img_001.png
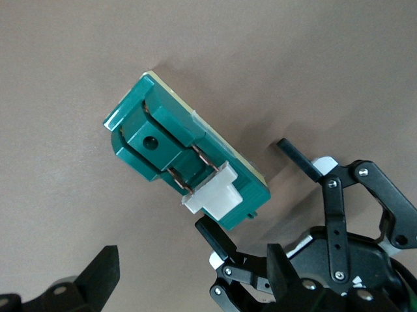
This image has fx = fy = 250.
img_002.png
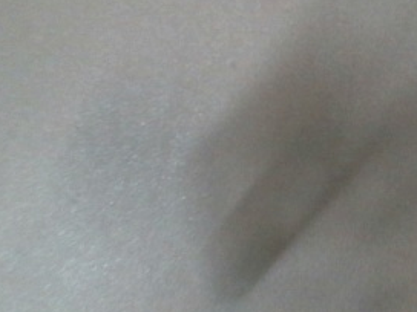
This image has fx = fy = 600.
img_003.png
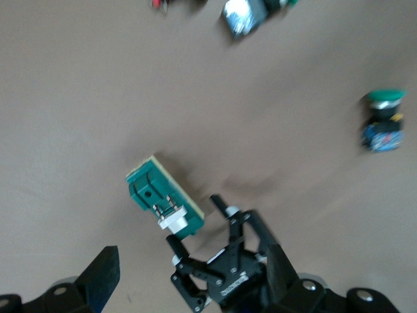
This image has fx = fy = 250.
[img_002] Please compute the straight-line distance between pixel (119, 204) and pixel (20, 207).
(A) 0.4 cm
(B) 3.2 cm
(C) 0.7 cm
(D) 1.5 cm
B
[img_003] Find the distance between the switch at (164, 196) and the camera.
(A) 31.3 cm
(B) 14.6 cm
A
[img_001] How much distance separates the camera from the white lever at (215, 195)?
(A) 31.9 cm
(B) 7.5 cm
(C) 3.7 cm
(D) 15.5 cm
D
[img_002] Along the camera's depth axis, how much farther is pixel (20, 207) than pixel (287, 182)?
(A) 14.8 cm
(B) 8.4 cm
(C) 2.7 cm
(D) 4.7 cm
C
